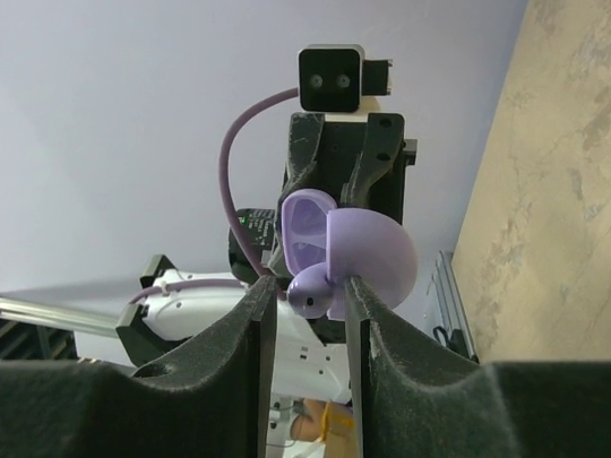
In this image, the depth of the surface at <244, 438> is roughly 7.9 cm.
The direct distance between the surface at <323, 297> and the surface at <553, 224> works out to 33.8 cm.
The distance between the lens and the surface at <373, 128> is 25.8 cm.
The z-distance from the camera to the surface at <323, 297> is 15.4 cm.
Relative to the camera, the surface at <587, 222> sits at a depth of 34.9 cm.
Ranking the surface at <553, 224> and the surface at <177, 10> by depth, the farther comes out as the surface at <177, 10>.
